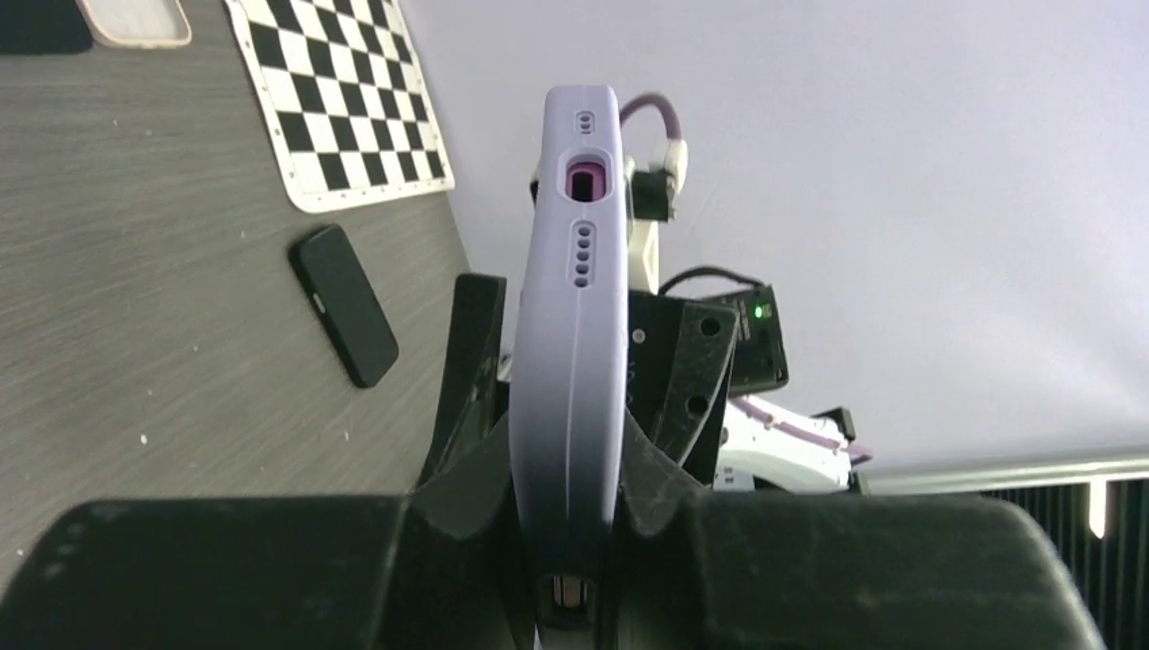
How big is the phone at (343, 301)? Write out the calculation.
Actual size ≈ 15.2 cm
Edges: (310, 234), (381, 375)
Size in the image = √((381 − 310)² + (375 − 234)²) = 158 px
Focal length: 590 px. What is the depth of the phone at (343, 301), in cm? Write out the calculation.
Depth = focal length × actual size ÷ size in the image = 590 × 15.2 ÷ 158 = 56.8 cm
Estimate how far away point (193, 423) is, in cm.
39.1
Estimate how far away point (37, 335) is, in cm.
31.4
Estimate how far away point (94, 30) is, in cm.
36.7
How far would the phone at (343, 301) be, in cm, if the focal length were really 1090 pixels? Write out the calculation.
Depth = focal length × actual size ÷ size in the image = 1090 × 15.2 ÷ 158 = 104.9 cm
